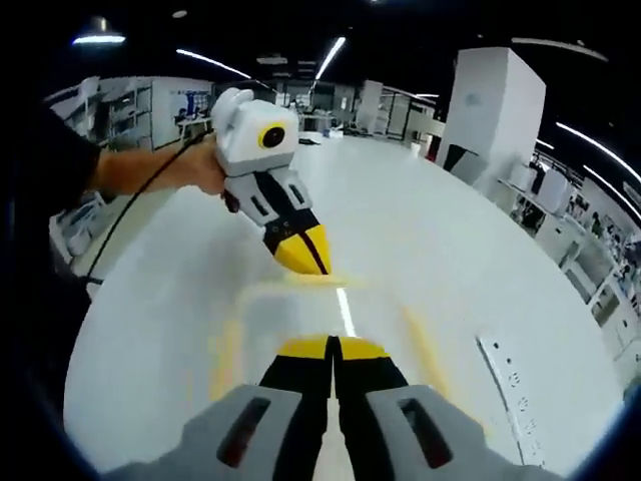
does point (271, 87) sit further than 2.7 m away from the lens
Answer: yes
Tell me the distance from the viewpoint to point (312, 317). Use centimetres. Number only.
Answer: 23.2
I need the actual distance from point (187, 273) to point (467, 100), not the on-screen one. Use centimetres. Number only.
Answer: 347.9
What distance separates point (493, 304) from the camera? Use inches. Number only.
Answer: 10.6
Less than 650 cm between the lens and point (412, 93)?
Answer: yes
